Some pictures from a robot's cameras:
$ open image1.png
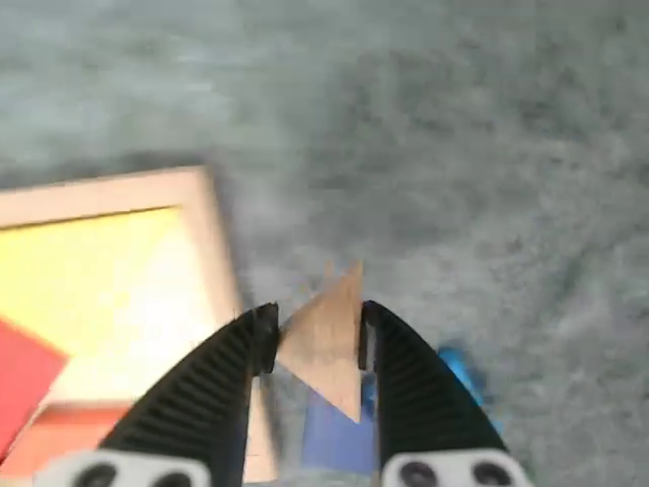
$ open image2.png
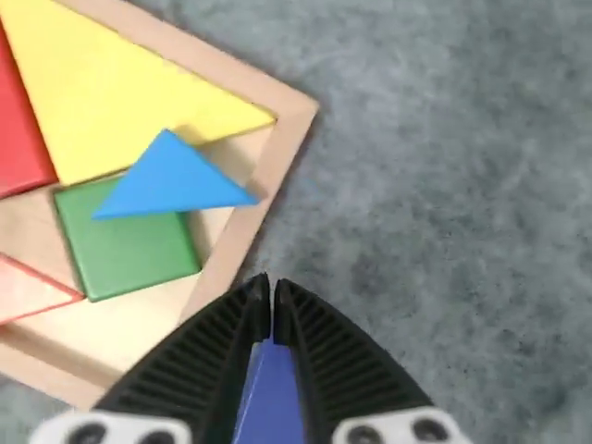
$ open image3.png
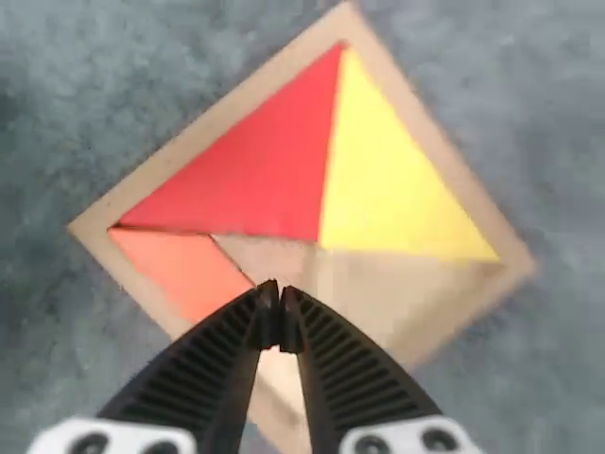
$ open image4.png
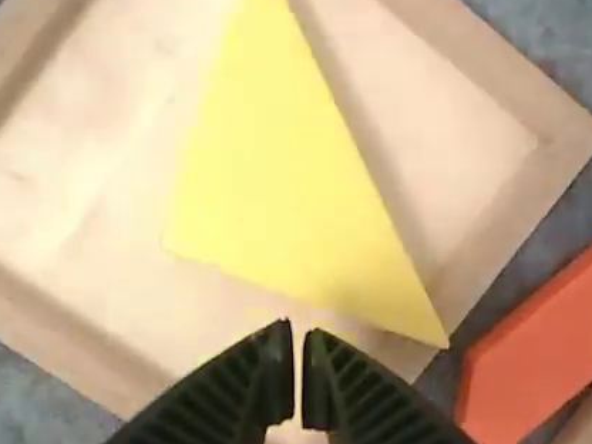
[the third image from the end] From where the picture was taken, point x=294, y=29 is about 5 inches away.
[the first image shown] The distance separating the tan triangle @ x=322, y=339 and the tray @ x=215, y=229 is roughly 2 inches.
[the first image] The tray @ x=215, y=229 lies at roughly 5 inches from the camera.
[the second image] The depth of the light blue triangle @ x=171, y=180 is 5 inches.
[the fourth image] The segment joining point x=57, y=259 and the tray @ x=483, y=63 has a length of 4 inches.
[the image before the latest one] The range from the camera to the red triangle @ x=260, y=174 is 6 inches.
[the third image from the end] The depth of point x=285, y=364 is 5 inches.
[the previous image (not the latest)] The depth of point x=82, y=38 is 6 inches.
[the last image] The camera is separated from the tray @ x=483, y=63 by 6 inches.
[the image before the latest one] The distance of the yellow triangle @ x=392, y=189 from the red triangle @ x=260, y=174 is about 2 inches.
